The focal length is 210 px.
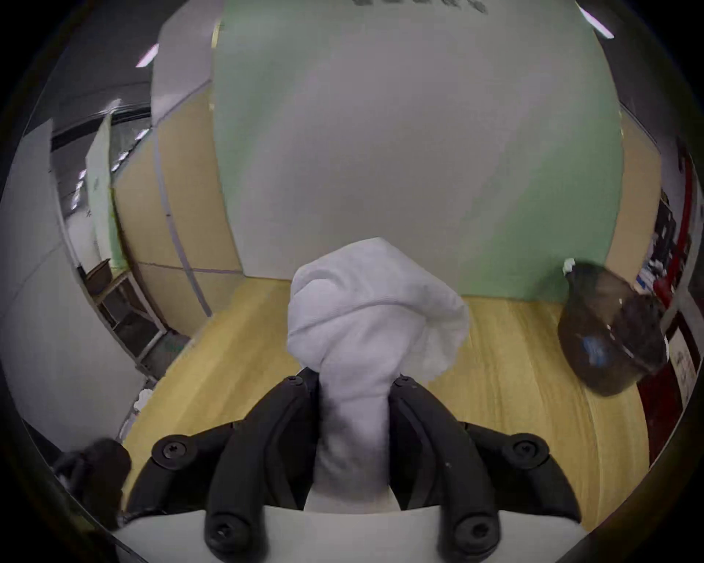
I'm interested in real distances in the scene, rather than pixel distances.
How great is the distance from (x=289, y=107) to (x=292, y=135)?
69 mm

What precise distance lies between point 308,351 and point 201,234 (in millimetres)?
717

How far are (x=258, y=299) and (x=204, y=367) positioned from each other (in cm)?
23.7

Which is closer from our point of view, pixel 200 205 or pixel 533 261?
pixel 533 261

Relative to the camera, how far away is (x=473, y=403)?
0.870 ft

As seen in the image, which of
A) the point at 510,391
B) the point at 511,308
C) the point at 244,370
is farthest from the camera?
the point at 511,308

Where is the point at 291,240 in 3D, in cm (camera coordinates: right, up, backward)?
(-15.9, 10.8, -52.2)

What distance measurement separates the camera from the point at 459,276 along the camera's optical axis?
1.557 feet

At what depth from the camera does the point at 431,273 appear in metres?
0.488

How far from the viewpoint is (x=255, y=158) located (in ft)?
1.357

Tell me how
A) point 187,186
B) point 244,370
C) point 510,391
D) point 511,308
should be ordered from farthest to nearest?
point 187,186, point 511,308, point 244,370, point 510,391

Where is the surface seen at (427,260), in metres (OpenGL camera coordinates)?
(0.179, 0.052, -0.473)

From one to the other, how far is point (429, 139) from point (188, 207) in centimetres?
73.4

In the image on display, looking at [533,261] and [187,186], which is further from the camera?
[187,186]

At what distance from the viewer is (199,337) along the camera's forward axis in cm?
42.6

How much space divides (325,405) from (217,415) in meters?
0.340

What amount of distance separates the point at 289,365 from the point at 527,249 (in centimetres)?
59.7

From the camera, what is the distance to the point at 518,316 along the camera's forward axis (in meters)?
0.396

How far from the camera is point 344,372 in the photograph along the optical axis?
3.70 inches

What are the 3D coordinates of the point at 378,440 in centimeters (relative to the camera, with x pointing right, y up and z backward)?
(1.2, -7.1, -7.5)

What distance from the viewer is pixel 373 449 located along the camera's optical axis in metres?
0.073

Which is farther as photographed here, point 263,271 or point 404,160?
point 263,271

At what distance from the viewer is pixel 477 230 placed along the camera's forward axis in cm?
40.2
